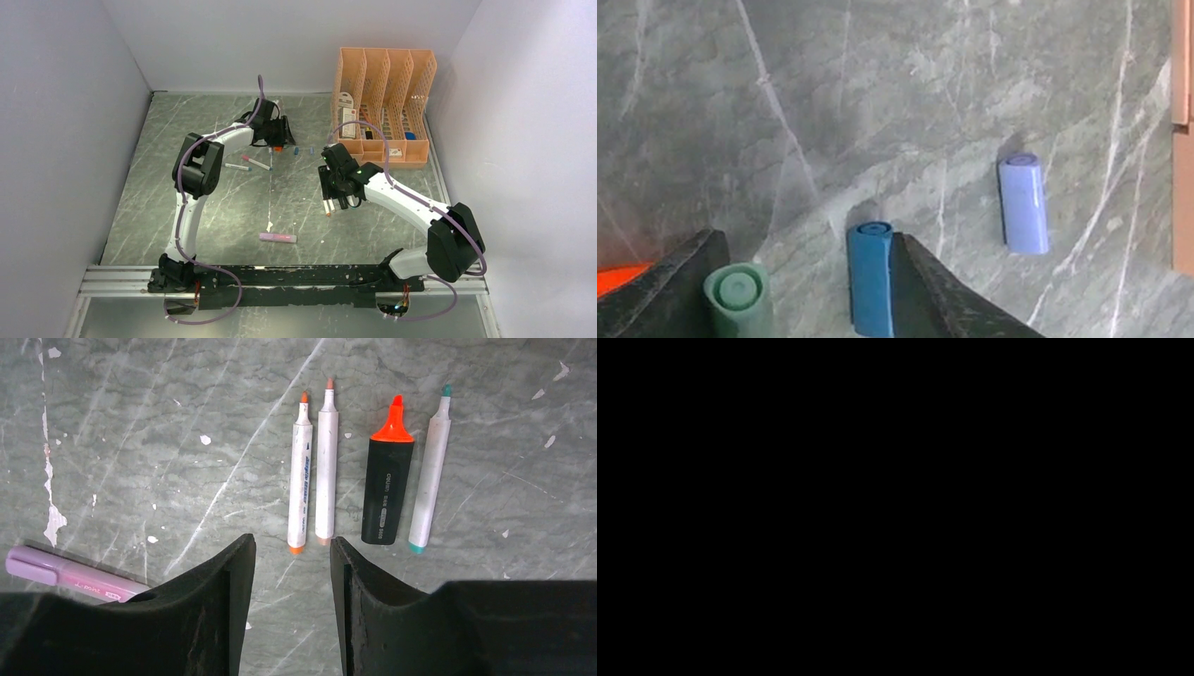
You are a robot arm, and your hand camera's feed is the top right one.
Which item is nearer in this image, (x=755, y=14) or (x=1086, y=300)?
(x=755, y=14)

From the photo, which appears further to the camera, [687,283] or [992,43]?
[992,43]

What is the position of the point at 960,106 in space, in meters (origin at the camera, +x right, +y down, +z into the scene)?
(0.018, -0.018, 0.188)

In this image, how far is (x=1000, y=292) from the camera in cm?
21.6

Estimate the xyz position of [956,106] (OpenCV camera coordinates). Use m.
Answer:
(0.017, -0.018, 0.187)

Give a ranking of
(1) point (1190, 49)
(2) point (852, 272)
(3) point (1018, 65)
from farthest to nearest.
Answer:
(1) point (1190, 49) → (3) point (1018, 65) → (2) point (852, 272)

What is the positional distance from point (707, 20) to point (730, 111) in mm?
21

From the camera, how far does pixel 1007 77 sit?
197mm

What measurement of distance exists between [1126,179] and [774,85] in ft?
0.488

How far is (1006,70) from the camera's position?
196mm

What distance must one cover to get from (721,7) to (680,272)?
61 mm

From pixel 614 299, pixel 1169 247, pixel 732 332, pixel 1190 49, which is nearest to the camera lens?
pixel 614 299

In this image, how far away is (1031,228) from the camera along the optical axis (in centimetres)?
20.3

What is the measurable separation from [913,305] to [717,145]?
0.062 meters

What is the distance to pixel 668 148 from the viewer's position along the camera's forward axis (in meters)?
0.138

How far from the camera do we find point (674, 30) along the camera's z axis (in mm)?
133

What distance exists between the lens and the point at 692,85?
0.454ft

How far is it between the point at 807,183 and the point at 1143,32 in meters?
0.138

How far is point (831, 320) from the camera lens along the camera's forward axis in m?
0.176

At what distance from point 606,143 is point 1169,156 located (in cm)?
20.9

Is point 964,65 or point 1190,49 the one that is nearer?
point 964,65

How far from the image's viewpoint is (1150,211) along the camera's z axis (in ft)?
0.854

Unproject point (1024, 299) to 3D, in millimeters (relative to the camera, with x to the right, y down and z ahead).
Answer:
(43, 44, 225)
